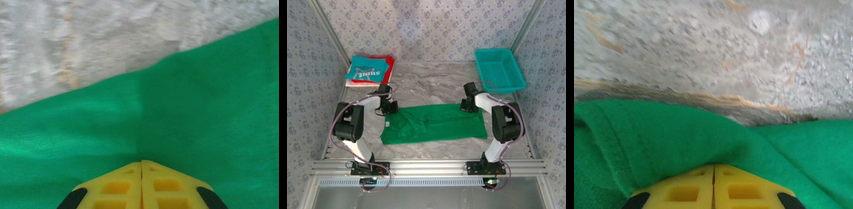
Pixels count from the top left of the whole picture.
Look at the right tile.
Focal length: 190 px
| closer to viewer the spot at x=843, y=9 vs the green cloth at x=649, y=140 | the green cloth at x=649, y=140 |
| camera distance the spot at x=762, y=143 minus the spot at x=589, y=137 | 0.8 inches |
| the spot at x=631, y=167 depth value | 2.7 inches |
